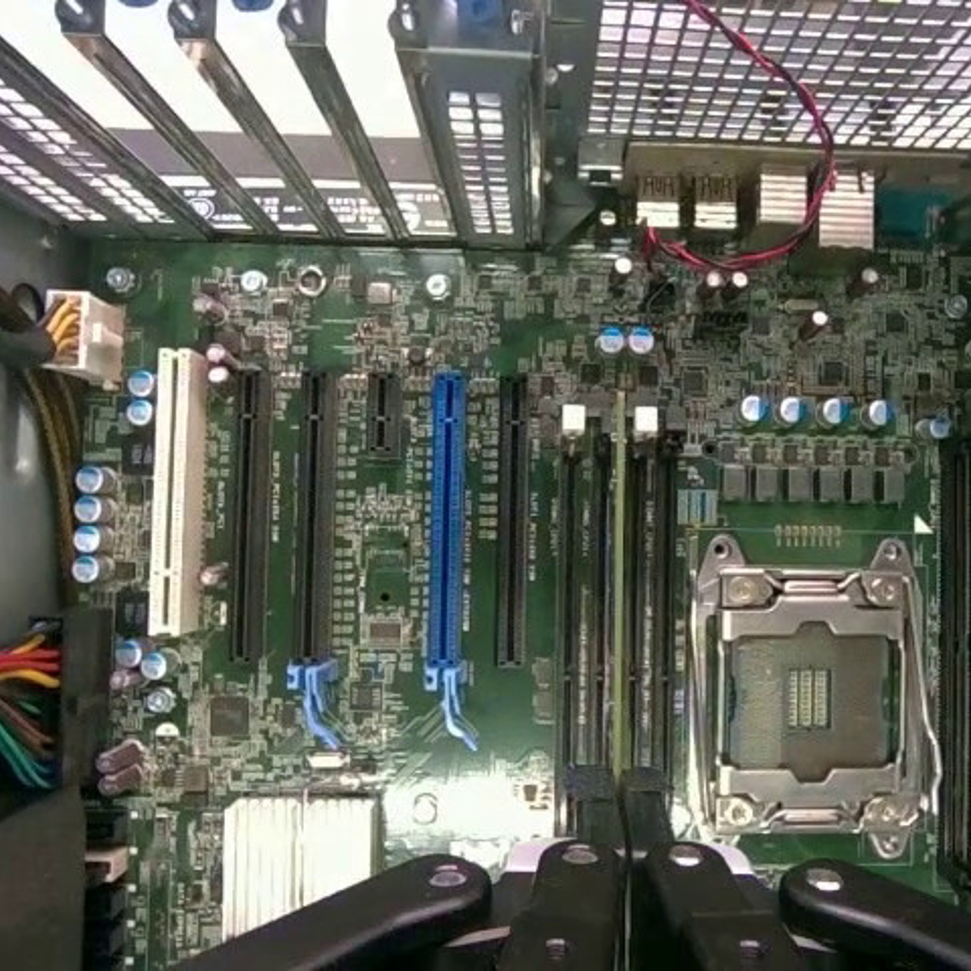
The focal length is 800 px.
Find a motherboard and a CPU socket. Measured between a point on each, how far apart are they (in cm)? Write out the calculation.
Motherboard: at (460, 526), depth ≈ 25.1 cm
CPU socket: at (810, 682), depth ≈ 25.4 cm
Gap in the image plane ≈ 12.2 cm
Depth gap = 25.4 − 25.1 = 0.3 cm
Straight-line distance = √(gap in the image plane² + depth gap²) = √(12.2² + 0.3²) = 12.2 cm
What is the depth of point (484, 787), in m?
0.250
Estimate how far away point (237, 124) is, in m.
0.181
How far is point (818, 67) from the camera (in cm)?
18.7
